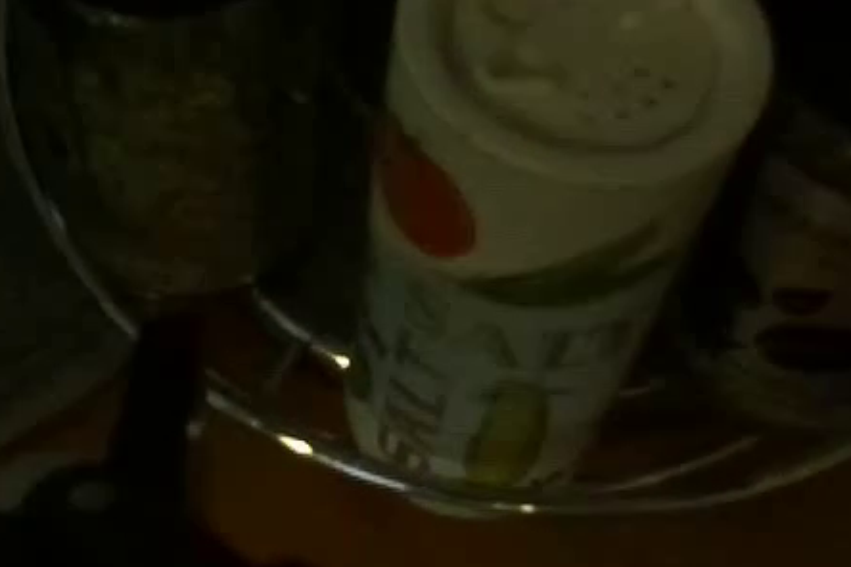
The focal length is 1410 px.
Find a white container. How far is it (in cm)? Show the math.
Location: (575, 77)
Endpoints: (373, 185), (693, 235)
Span in the image = √((693 - 373)² + (235 - 185)²) = 324 px
True span ≈ 3.5 cm
Distance = focal length · true span / span in the image = 1410 · 3.5 / 324 = 15.2 cm
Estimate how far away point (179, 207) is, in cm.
19.9
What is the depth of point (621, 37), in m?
0.146
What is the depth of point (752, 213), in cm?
18.5
